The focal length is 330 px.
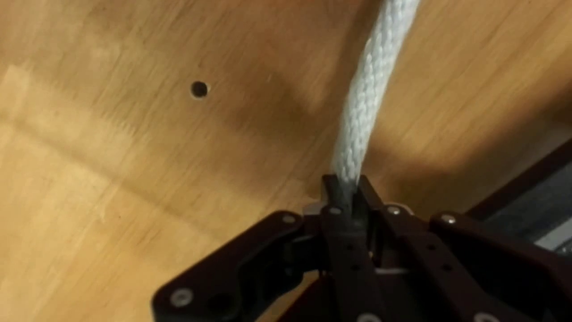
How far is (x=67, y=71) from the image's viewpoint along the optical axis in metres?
0.173

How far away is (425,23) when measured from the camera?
178 millimetres

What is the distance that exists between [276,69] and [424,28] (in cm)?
8.4

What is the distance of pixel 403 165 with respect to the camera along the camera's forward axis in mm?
202

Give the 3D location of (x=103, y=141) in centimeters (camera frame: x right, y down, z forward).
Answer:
(-10.4, -1.2, 18.5)

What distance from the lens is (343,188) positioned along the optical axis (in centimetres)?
15.7

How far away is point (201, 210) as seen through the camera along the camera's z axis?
201 mm

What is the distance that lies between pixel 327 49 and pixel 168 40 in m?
0.084

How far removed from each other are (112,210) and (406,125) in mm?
183

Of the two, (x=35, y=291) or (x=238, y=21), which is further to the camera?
(x=35, y=291)

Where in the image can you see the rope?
[366, 94]

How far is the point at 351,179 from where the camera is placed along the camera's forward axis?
156mm

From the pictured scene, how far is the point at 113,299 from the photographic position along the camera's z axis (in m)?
0.215

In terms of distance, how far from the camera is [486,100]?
0.194m

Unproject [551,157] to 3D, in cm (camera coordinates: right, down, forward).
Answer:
(12.3, -0.2, 15.3)

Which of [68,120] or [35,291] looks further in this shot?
[35,291]

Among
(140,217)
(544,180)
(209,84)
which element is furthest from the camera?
(140,217)

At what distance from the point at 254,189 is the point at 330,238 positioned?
0.104 m
